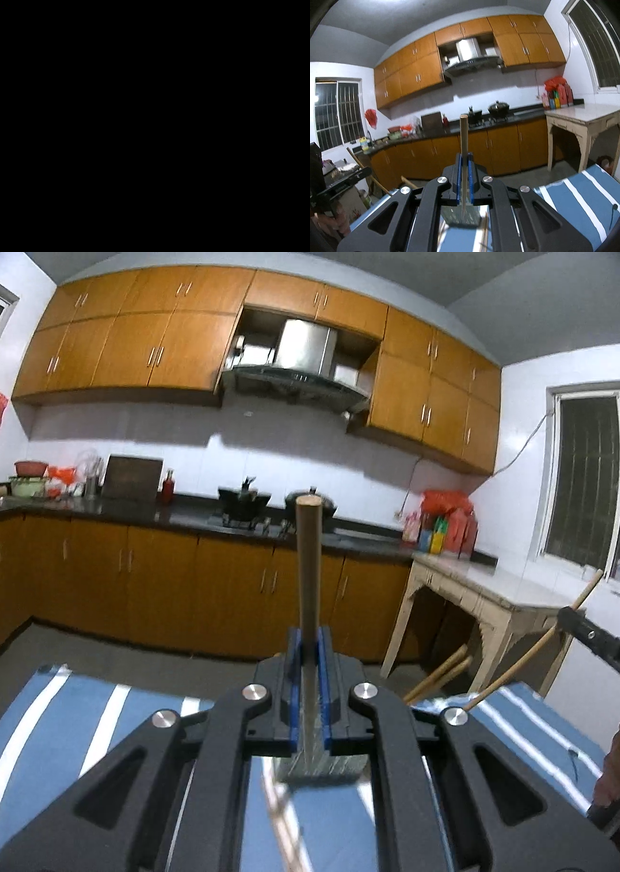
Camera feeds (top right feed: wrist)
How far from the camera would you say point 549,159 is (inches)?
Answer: 48.7 in
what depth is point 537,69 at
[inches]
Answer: 64.3 in
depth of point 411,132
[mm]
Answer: 2213 mm
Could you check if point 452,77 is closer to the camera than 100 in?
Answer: yes
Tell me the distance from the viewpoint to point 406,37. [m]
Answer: 1.673 m
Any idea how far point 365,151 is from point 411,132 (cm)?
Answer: 103.4 cm
